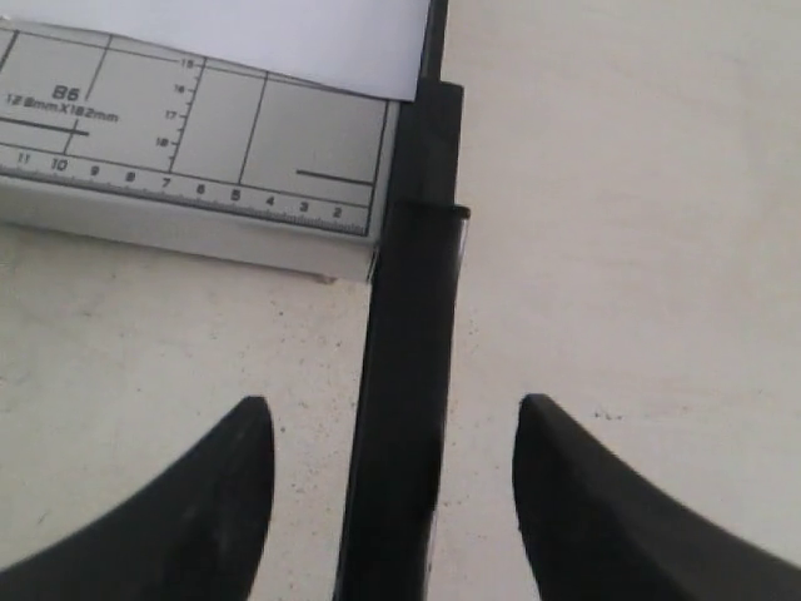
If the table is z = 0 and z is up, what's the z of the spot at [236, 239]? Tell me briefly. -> Measured up from the table, the spot at [236, 239] is at 27mm.
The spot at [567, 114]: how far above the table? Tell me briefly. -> Relative to the table, the height of the spot at [567, 114] is 0mm.
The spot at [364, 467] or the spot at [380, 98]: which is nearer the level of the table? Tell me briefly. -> The one that's lower is the spot at [380, 98].
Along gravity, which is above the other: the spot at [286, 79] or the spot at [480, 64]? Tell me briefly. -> The one that's higher is the spot at [286, 79].
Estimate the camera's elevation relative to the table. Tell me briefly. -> The camera is 204mm above the table.
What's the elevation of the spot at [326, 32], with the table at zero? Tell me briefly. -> Relative to the table, the height of the spot at [326, 32] is 40mm.
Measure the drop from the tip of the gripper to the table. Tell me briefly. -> The fingertips are 82mm off the table.
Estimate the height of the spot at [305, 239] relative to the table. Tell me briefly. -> Measured up from the table, the spot at [305, 239] is at 36mm.
